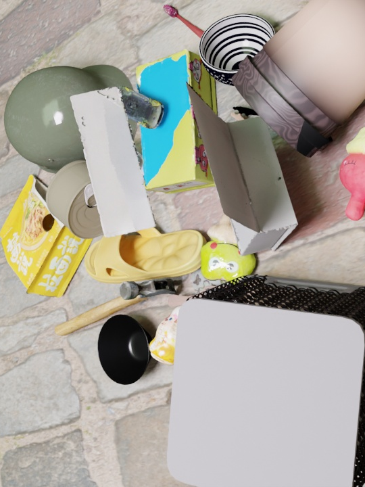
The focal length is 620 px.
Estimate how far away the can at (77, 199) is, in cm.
113.2
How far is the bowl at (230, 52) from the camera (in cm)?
97.8
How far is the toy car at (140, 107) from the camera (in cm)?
102.7
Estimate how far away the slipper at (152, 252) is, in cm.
107.6
